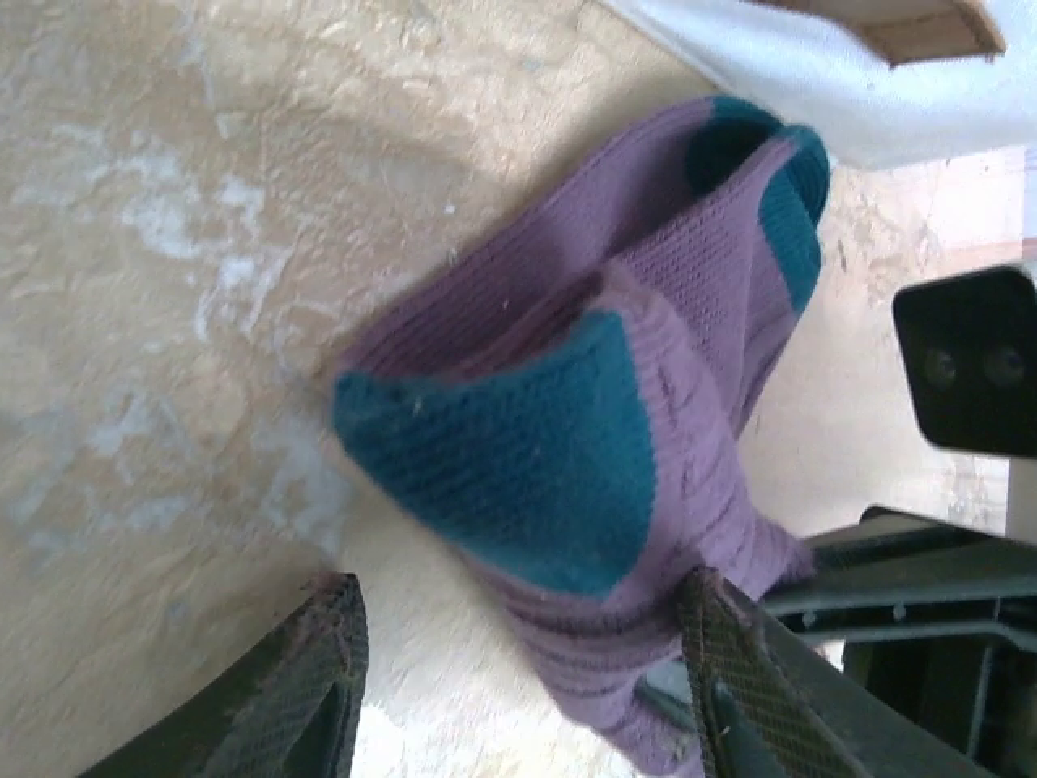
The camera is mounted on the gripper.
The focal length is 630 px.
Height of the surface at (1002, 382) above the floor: 2.5 in
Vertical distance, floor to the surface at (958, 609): 2.4 in
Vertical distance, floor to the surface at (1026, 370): 2.6 in
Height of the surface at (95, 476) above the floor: 0.0 in
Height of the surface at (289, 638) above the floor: 0.7 in
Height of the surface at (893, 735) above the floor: 2.8 in
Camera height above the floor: 3.5 in
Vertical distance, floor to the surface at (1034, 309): 2.7 in
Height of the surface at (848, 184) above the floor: 0.0 in
